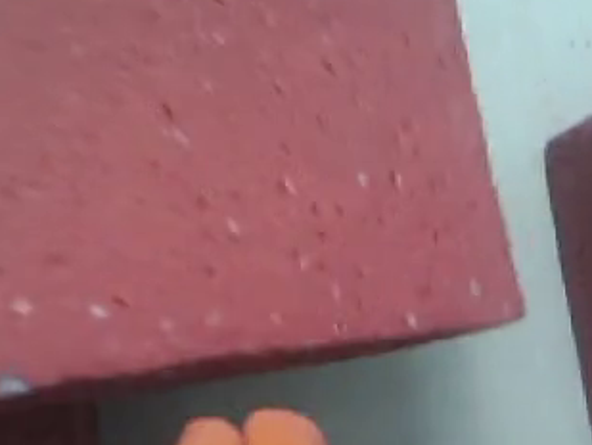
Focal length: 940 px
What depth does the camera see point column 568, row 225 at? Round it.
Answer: 0.24 meters
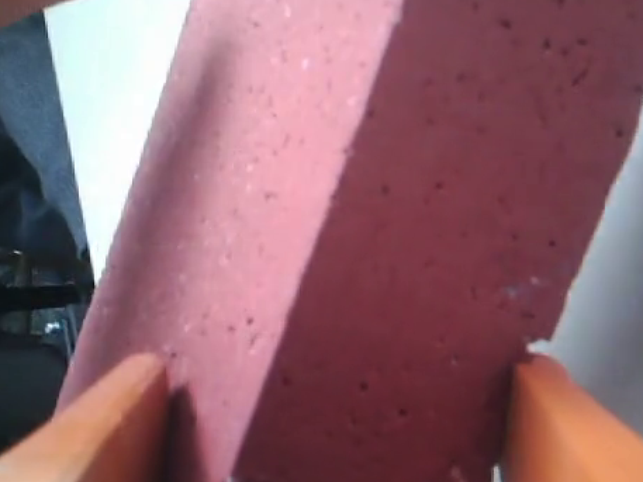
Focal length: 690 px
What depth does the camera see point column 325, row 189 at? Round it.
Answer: 0.09 meters
